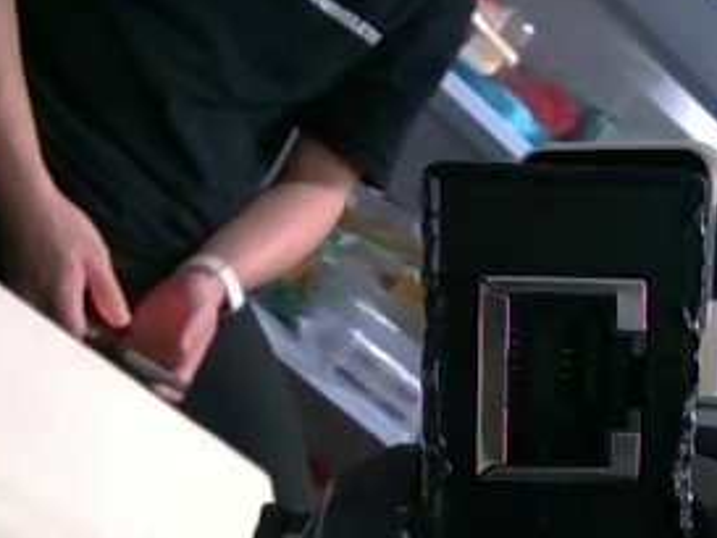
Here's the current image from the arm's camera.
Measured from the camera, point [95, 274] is 35in away.
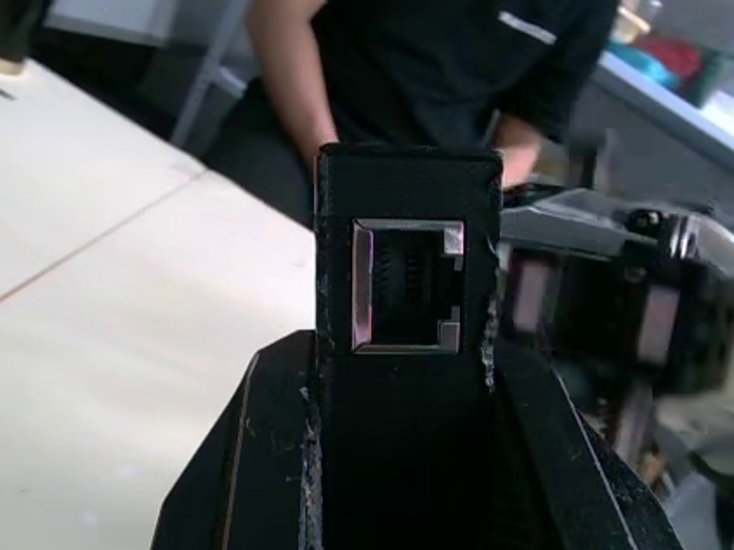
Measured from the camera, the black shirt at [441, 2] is 37in away.
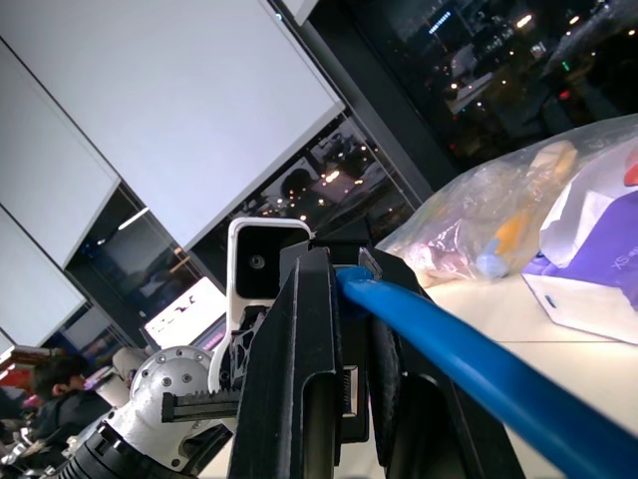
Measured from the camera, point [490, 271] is 18in away.
